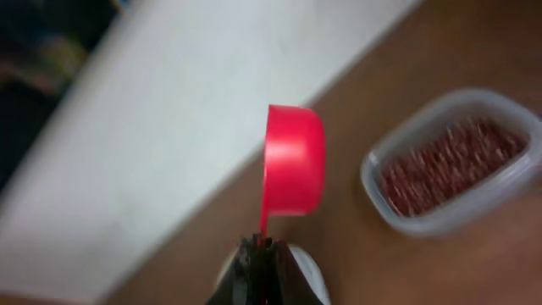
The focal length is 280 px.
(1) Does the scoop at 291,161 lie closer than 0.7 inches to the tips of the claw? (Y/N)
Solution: N
